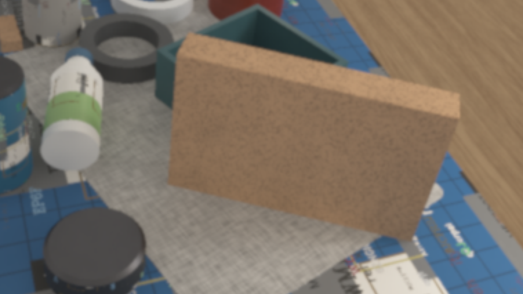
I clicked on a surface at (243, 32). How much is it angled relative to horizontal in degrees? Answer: 90
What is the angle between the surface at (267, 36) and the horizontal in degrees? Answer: 90
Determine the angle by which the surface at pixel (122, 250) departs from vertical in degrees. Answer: 90
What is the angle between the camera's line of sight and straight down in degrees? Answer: 47
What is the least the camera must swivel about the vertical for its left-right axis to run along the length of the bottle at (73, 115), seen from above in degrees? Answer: 83
